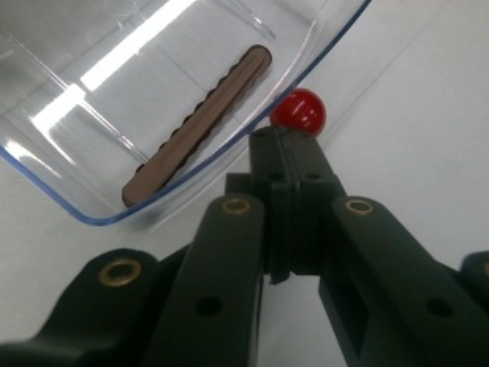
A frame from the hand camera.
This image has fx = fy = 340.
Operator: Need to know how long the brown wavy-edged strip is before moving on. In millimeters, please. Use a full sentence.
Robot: Based on the photo, the length of the brown wavy-edged strip is estimated at 83 mm.
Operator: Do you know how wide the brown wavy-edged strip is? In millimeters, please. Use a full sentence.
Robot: Edge to edge, the brown wavy-edged strip spans 10 mm.
